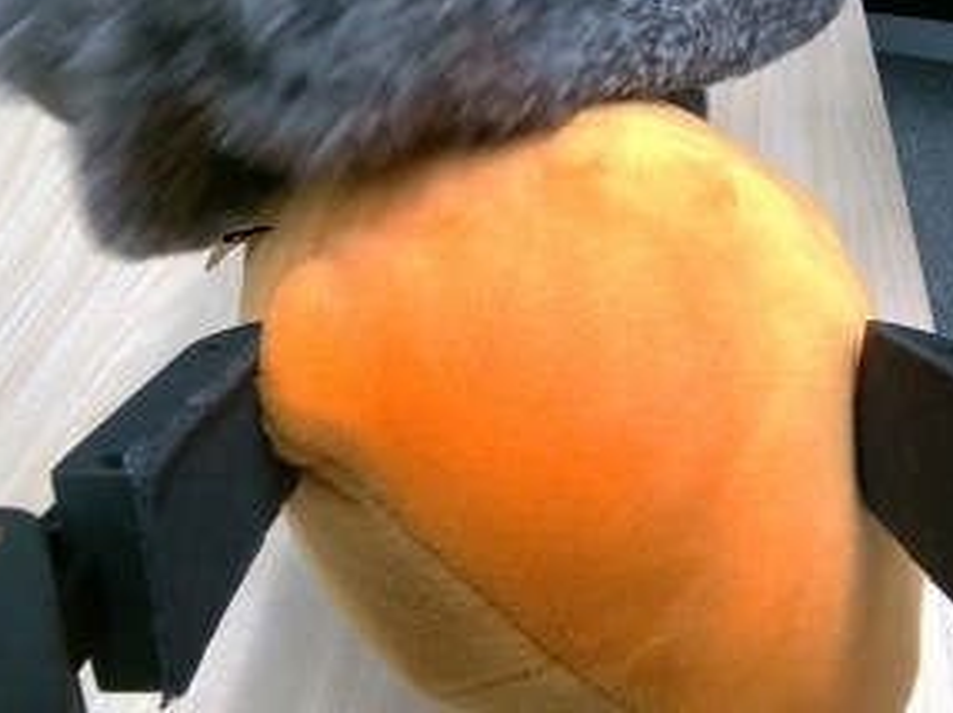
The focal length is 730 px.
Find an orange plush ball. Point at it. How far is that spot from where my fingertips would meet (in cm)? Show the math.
Where the fingertips would meet: pixel (571, 326), depth ≈ 11.2 cm
Orange plush ball: pixel (561, 304), depth ≈ 7.7 cm
Ahead = object depth - fingertip depth = 7.7 - 11.2 = -3.5 cm
Right of the fingertips ≈ -0.4 cm
Down from the fingertips ≈ -0.3 cm
Total distance = √(ahead² + right² + down²) = √((-3.5)² + (-0.4)² + (-0.3)²) = 3.5 cm
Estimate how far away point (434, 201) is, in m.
0.08
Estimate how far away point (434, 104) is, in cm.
7.9
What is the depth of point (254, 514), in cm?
8.1
